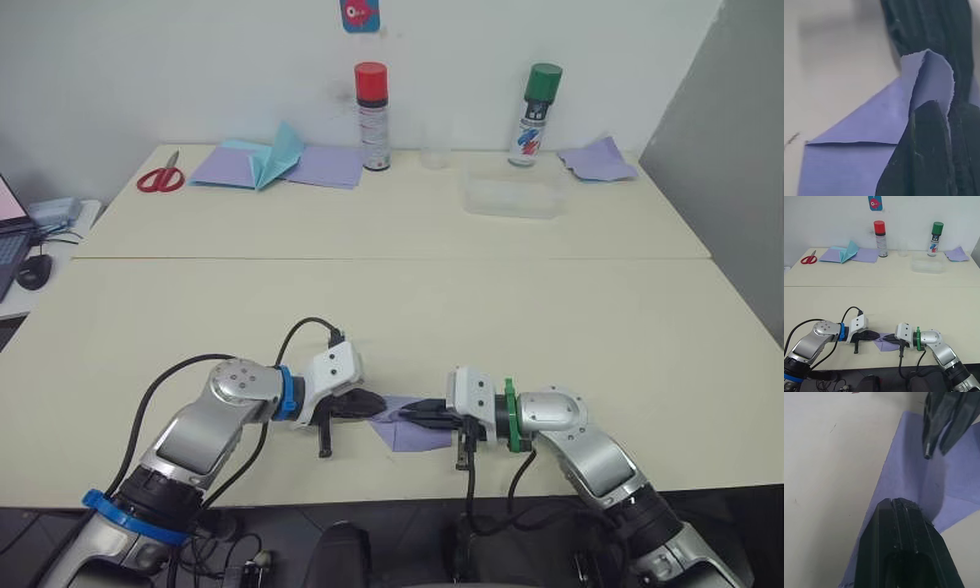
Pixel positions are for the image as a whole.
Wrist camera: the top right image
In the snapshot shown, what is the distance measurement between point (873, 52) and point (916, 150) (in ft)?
0.304

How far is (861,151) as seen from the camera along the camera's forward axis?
0.123 m

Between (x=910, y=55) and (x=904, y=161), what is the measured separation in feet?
0.233

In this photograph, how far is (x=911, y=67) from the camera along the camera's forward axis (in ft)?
0.439

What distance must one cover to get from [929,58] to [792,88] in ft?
0.199

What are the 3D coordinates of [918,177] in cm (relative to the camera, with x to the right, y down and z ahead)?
(0.7, 1.5, 6.5)

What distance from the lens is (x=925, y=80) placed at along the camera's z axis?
4.70 inches

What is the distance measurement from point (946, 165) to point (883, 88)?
3.01 inches

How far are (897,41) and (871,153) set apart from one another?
5.0 centimetres

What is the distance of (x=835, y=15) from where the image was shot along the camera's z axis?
0.581 ft

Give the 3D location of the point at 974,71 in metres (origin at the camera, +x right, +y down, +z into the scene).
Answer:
(0.043, -0.012, 0.149)

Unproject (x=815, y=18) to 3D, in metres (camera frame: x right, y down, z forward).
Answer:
(-0.035, -0.042, 0.176)

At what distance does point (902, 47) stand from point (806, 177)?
2.50 inches

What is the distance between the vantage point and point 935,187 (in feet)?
0.205

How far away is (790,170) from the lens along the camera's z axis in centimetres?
11.9

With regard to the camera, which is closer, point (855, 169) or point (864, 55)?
point (855, 169)

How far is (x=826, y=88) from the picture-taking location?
14.4cm

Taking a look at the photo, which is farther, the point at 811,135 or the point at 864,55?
the point at 864,55

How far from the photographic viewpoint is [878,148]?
0.404ft

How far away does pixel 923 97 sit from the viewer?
117mm
